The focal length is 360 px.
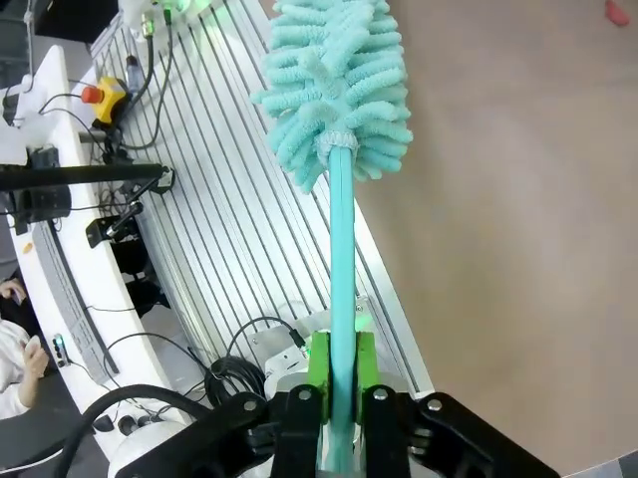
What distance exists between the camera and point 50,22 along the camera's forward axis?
126.2 centimetres

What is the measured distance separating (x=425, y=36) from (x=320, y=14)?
0.687 ft

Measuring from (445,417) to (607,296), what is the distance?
308 millimetres

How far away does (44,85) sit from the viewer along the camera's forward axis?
64.2 cm

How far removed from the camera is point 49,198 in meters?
0.606

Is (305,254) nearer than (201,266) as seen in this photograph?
Yes

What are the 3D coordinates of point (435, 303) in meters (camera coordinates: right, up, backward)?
(0.119, -0.057, -0.350)

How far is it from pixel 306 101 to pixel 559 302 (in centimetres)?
30.9

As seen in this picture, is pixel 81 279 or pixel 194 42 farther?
pixel 81 279

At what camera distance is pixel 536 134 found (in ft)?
0.914

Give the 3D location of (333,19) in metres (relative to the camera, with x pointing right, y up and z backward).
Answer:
(0.007, 0.107, -0.146)

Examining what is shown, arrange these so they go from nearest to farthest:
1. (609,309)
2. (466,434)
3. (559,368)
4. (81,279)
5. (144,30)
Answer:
(466,434) → (609,309) → (559,368) → (144,30) → (81,279)

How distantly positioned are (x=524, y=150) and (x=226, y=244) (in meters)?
0.492

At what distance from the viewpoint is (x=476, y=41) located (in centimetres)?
28.2

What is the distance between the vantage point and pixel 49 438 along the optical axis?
1.163m

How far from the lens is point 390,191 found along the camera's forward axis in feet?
1.145

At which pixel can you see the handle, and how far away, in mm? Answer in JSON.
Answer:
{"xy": [341, 259], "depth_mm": 132}

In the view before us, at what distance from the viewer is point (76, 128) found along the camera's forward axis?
24.66 inches
